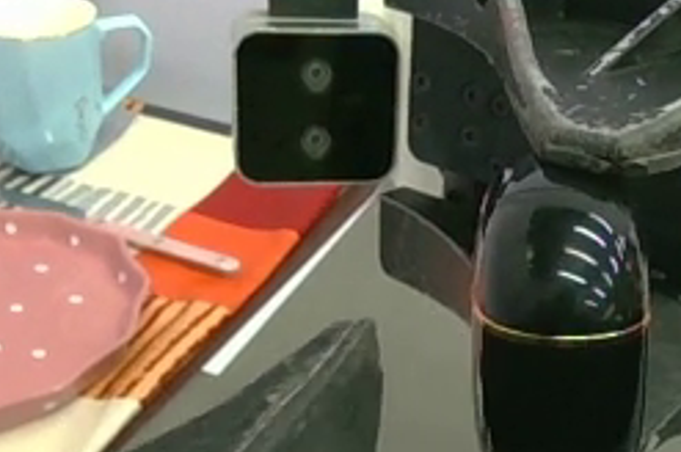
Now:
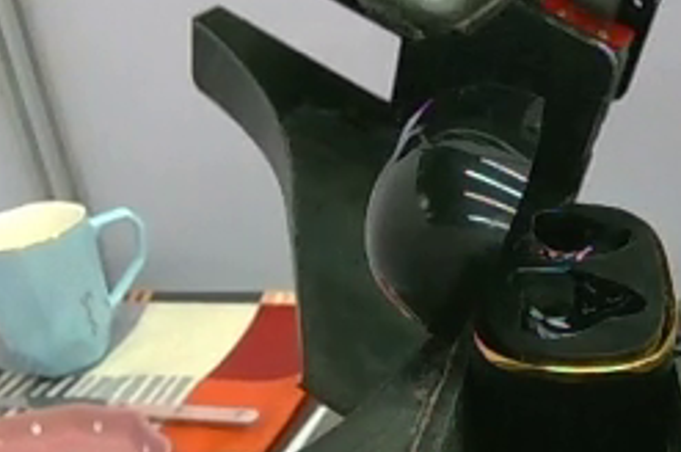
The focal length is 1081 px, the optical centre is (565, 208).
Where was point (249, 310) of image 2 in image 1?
hidden
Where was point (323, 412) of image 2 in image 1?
[305, 276]
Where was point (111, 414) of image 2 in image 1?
[90, 231]
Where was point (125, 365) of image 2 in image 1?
[106, 176]
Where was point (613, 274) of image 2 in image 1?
moved
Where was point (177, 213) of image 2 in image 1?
[182, 25]
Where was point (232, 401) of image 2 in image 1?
[214, 243]
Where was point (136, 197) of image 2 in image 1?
out of view
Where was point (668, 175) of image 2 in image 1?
out of view
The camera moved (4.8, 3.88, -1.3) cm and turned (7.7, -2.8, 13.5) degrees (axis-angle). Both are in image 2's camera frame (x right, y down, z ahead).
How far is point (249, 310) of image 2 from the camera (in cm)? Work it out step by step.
In image 1: hidden, so can't triangulate
Depth ≈ 83.6 cm
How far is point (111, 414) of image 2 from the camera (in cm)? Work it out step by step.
In image 1: (90, 231)
Lens distortion: small
With the camera's turn undone = (90, 231) rotated by (-7.7, 2.8, -13.5) degrees = (179, 479)
Disparity in x = 179 - 111 = 68 px
Pixels from centre = 179 - 565 = -386 px
Depth = (focal length · move right - pixels from centre · move ahead) / disparity = (1081 · 4.8 - (-386) · (-1.3)) / 68 = (5188.8 - 501.8) / 68 = 4687 / 68 = 68.9 cm
